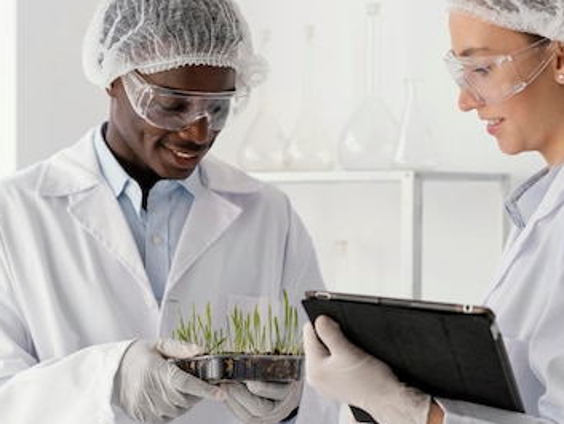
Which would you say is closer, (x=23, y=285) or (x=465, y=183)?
(x=23, y=285)

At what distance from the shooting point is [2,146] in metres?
2.68

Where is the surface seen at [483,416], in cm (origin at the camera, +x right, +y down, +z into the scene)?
(19, 19, 111)

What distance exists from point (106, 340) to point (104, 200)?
0.20m

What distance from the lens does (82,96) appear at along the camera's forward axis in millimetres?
2781

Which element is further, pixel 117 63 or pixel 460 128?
pixel 460 128

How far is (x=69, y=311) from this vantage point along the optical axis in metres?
1.65

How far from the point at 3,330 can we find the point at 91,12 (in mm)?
1320

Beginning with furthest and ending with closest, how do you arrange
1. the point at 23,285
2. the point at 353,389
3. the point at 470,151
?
the point at 470,151
the point at 23,285
the point at 353,389

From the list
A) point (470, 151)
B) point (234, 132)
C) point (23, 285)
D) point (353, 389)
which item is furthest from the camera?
point (234, 132)

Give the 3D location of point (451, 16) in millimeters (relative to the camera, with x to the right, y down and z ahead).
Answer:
(192, -220, 1364)

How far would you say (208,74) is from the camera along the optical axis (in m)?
1.68

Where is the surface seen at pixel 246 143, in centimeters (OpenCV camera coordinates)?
(-8, -15, 262)

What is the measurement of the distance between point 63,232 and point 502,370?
2.65 ft

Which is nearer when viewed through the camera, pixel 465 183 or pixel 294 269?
pixel 294 269

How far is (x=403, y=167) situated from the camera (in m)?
2.39

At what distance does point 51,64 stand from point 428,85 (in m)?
0.84

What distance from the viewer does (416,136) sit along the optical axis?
2391 millimetres

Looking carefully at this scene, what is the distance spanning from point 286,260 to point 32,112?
1.07 m

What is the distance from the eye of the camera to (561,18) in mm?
1275

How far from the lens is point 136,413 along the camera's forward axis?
150 centimetres

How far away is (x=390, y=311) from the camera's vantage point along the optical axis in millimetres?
1072

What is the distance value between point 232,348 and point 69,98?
1.27 metres
